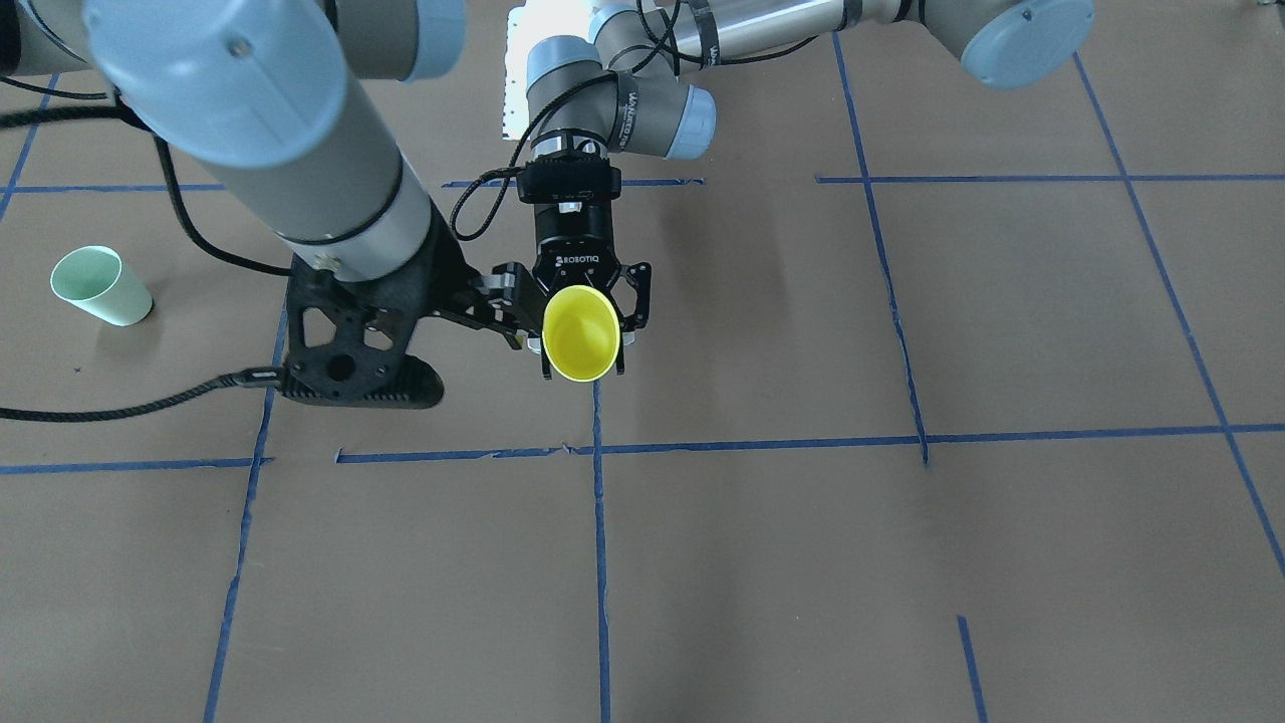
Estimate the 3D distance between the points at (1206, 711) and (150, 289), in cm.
133.1
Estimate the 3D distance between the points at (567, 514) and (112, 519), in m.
0.509
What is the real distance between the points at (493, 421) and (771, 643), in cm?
40.9
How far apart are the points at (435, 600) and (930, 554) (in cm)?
56.2
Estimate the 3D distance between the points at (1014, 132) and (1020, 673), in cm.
78.3
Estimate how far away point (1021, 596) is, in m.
0.782
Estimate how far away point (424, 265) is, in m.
0.393
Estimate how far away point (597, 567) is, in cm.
77.9
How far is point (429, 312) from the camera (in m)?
0.414
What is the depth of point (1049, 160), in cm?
105.7
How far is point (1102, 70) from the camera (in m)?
1.132
